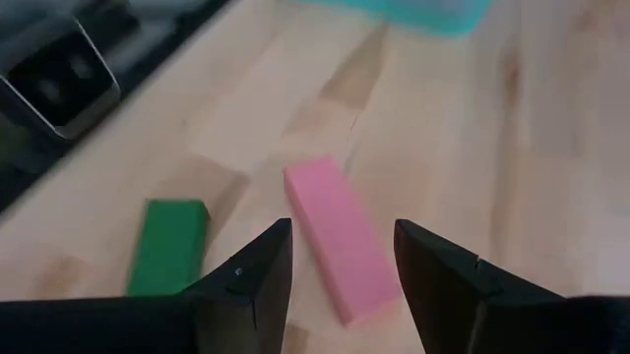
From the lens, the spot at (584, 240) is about 0.16 metres away.
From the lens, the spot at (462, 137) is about 0.19 metres away.
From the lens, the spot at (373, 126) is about 0.19 metres away.
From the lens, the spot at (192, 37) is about 0.23 metres away.
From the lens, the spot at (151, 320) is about 0.04 metres away.
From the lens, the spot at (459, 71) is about 0.23 metres away.
